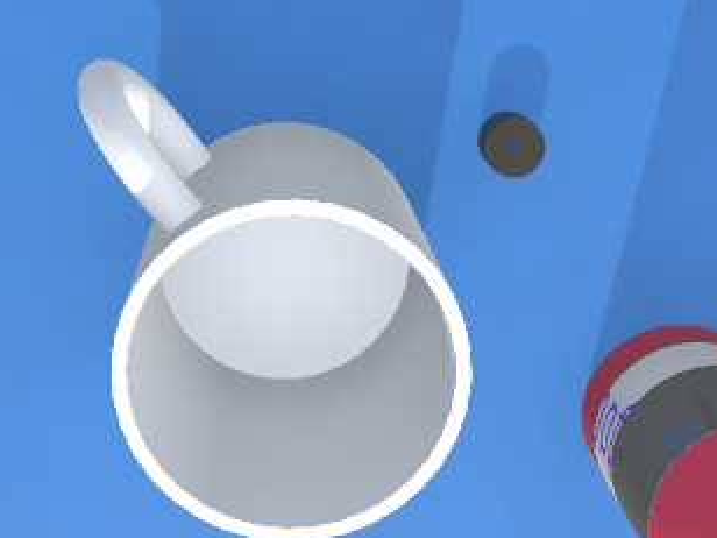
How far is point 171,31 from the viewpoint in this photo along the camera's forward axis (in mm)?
380

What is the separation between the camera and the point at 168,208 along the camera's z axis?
301mm

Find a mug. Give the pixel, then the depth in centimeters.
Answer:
[275,322], 39.7 centimeters

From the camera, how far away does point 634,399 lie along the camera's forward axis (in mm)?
377

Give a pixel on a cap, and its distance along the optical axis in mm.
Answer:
[510, 145], 379 mm

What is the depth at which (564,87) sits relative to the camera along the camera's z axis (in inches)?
15.37

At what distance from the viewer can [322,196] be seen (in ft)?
0.967

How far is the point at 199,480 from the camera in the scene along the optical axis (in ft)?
1.027
